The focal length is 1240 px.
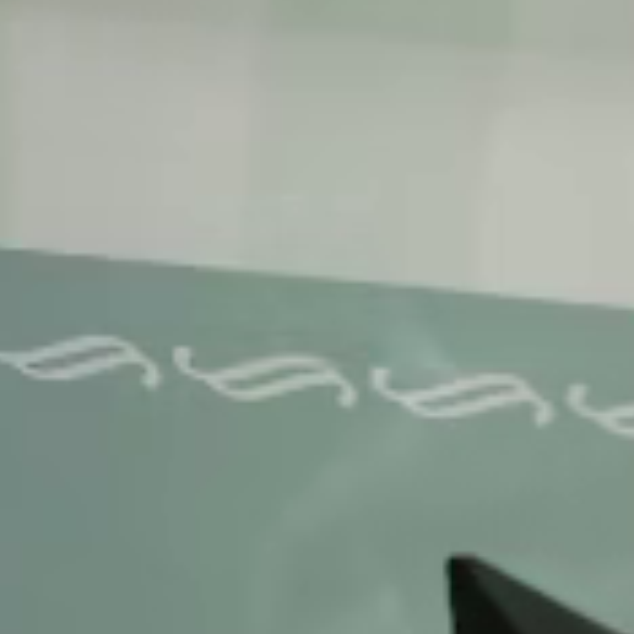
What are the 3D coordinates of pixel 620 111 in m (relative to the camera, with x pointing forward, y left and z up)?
(0.219, -0.051, 0.035)

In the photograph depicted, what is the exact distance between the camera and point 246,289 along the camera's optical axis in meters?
0.229

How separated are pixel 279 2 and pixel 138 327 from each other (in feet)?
0.211

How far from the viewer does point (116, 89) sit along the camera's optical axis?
0.215m

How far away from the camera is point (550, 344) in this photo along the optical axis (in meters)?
0.233

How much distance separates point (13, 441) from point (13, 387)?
0.012 m

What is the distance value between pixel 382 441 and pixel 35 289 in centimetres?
7.2

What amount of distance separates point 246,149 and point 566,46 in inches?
2.22

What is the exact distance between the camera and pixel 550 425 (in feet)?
0.784

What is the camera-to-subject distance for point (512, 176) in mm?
222

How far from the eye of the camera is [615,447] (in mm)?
241

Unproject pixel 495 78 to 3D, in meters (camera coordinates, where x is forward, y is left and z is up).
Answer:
(0.216, -0.030, 0.041)

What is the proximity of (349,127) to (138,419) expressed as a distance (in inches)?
2.71

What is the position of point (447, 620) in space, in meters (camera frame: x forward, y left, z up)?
(0.253, -0.026, -0.062)

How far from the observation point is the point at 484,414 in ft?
0.780

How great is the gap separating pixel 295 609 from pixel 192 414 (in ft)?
0.156

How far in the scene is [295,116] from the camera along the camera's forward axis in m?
0.218

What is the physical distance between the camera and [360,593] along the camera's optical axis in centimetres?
25.1
